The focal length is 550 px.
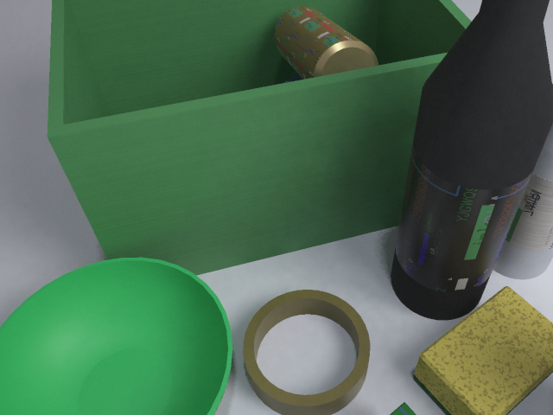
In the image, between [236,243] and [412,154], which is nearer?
[412,154]

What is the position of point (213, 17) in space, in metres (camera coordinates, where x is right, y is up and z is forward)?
(-0.058, 0.175, 0.508)

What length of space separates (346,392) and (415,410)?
2.13 inches

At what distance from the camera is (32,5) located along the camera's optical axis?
79.4 centimetres

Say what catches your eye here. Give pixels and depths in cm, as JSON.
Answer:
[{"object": "can", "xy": [319, 44], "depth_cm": 41.4}, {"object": "sponge", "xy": [492, 358], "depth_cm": 35.9}]

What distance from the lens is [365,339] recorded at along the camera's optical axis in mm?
391

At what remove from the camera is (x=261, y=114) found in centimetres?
35.9

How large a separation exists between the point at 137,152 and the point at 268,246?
0.494 ft

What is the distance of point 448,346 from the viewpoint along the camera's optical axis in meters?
0.37

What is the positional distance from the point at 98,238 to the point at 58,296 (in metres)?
0.05

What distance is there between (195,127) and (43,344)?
198 mm

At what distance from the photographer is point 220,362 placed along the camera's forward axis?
1.246 ft

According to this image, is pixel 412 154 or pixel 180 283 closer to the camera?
pixel 412 154

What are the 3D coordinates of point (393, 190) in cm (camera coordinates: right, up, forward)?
(9.8, 1.4, 45.1)

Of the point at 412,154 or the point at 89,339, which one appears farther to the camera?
the point at 89,339

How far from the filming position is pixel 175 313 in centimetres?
42.2

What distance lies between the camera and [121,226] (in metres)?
0.40

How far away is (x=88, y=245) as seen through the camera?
1.629 ft
